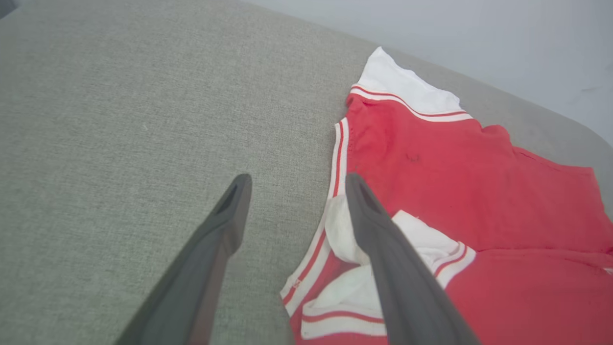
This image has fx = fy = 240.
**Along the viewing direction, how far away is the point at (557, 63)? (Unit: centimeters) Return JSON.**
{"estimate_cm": 55.0}

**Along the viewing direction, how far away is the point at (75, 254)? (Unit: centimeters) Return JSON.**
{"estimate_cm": 14.9}

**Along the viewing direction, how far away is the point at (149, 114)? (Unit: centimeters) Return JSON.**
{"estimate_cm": 20.5}

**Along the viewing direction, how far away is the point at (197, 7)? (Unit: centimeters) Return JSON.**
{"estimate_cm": 30.2}

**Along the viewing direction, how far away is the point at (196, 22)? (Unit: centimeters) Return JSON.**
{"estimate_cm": 28.3}

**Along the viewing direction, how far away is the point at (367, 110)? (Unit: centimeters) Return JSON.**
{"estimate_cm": 25.3}

